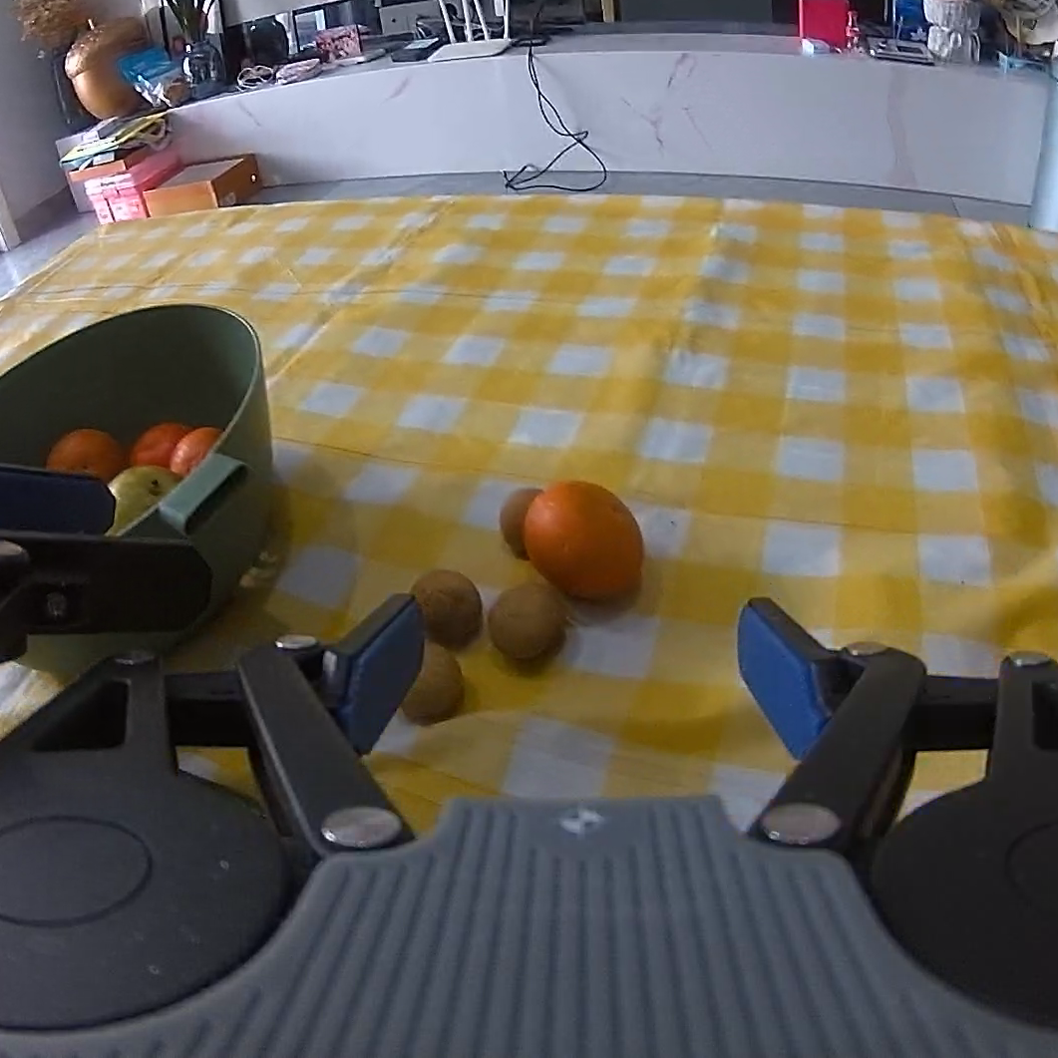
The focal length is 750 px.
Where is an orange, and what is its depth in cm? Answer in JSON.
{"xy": [580, 533], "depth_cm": 25.6}
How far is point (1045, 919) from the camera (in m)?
0.040
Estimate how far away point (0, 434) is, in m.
0.301
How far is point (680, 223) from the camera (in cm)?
52.5
